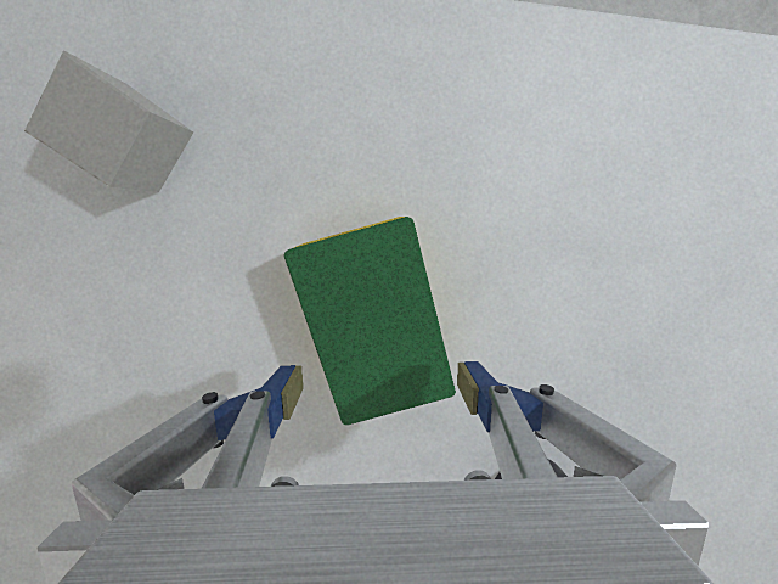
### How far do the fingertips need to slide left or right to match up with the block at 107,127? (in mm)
left: 106 millimeters

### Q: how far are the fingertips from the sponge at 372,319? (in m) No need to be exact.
0.03 meters

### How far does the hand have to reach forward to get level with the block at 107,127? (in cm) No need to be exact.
2 centimeters

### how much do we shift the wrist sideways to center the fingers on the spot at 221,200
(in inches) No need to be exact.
left: 3 inches

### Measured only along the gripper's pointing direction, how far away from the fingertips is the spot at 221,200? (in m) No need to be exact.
0.05 meters

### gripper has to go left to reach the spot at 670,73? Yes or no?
no

